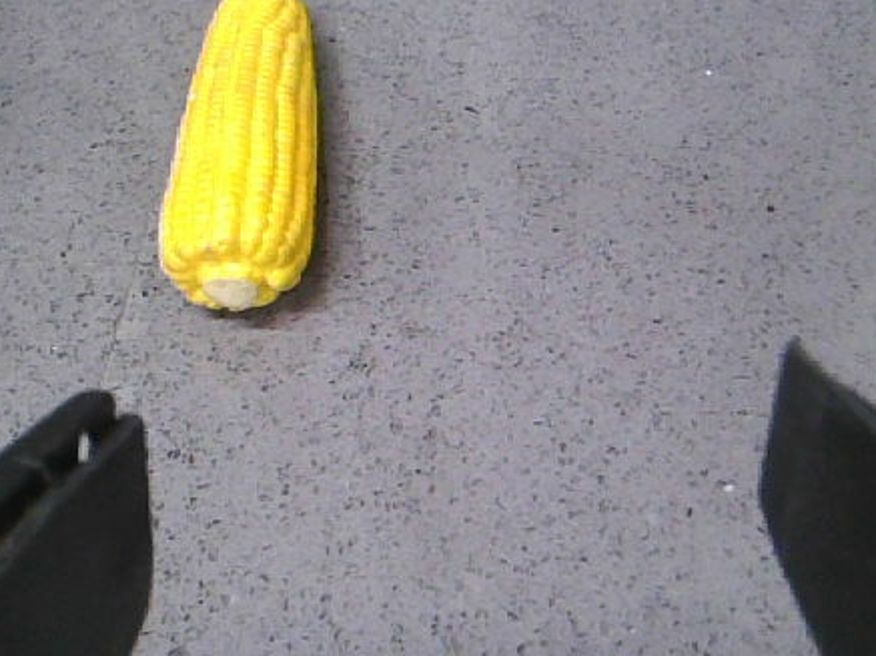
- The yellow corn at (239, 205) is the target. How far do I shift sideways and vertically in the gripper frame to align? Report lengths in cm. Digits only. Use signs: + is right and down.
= -7, 5
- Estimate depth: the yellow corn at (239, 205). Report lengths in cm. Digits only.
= 32
